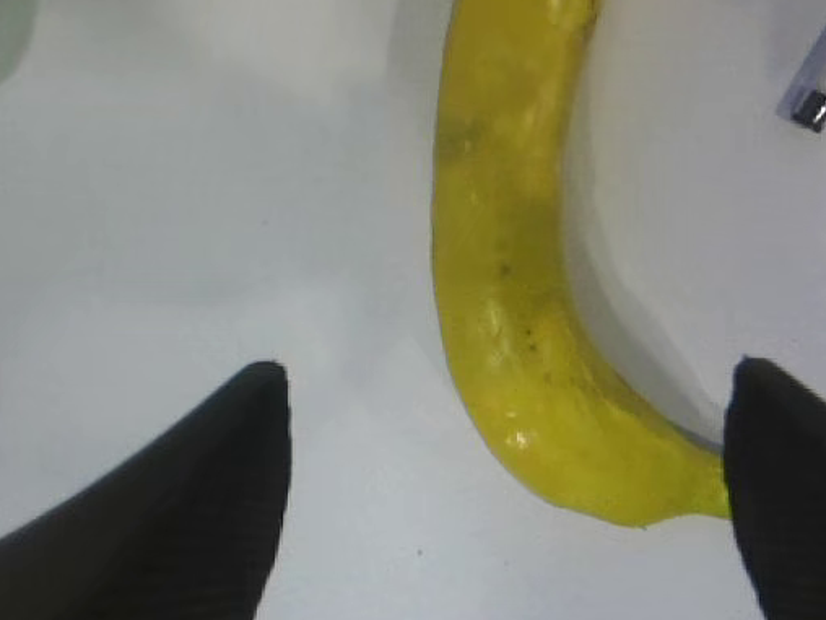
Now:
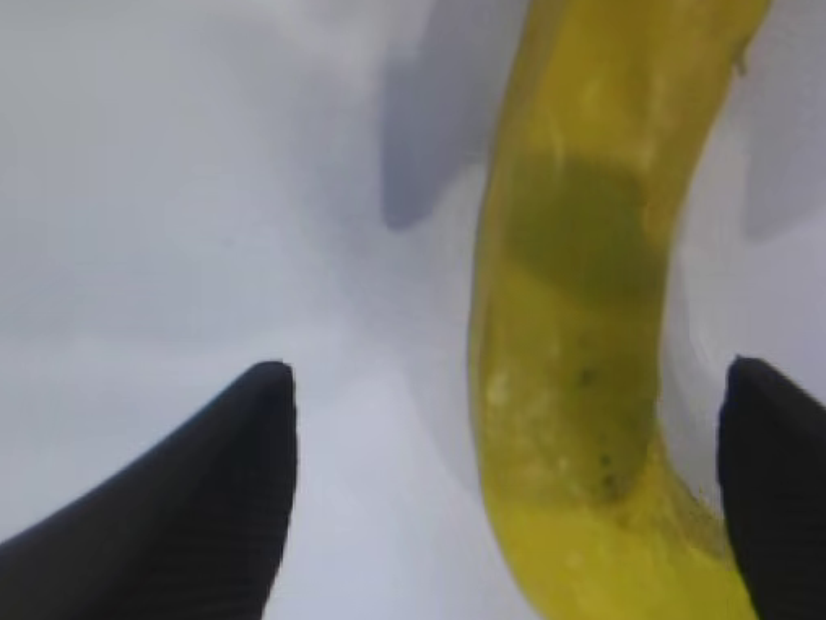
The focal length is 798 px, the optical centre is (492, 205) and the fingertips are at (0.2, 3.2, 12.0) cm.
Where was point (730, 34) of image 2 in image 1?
[569, 24]
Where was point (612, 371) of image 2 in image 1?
[523, 264]
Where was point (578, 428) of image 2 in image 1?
[504, 309]
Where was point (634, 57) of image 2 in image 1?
[506, 46]
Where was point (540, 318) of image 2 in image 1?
[468, 231]
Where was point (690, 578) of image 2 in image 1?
[609, 426]
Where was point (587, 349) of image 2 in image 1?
[504, 250]
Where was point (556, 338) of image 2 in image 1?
[481, 249]
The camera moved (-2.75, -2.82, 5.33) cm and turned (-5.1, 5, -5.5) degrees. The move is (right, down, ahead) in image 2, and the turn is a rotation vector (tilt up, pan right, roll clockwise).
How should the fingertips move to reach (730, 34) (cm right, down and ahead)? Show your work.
Match in image 1: (569, 24)
Lens distortion: small
With the camera's turn undone = (569, 24) rotated by (5.1, -5, 5.5) degrees = (521, -46)
Shift in x = 521 − 730 = -209 px
Pixels from centre = 521 − 492 = 29 px
Depth = (focal length × move right − pixels from centre × move ahead) / shift = (798 × (-2.75) − 29 × 5.33) / (-209) = (-2194.5 − 154.57) / (-209) = -2349.07 / (-209) = 11.2 cm
Right of the camera = (x − centre x) × depth / focal length = (730 − 492) × 11.2 / 798 = 3.3 cm
Down from the camera = (y − centre y) × depth / focal length = (34 − 205) × 11.2 / 798 = -2.4 cm
Offset = (right, down, depth) − fingertips = (3.3, -2.4, 11.2) − (0.2, 3.2, 12.0) = (3.1, -5.6, -0.8) cm
Between the fingers? no
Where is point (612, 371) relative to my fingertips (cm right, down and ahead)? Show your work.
Match in image 1: (523, 264)
Lens distortion: small
With the camera's turn undone = (523, 264) rotated by (5.1, -5, 5.5) degrees = (451, 192)
Shift in y = 192 − 371 = -179 px
Pixels from centre = 192 − 205 = -13 px
Depth = (focal length × move down − pixels from centre × move ahead) / shift = (798 × (-2.82) − (-13) × 5.33) / (-179) = (-2250.36 − (-69.29)) / (-179) = -2181.07 / (-179) = 12.2 cm
Right of the camera = (x − centre x) × depth / focal length = (612 − 492) × 12.2 / 798 = 1.8 cm
Down from the camera = (y − centre y) × depth / focal length = (371 − 205) × 12.2 / 798 = 2.5 cm
Offset = (right, down, depth) − fingertips = (1.8, 2.5, 12.2) − (0.2, 3.2, 12.0) = (1.6, -0.7, 0.2) cm
Between the fingers? yes
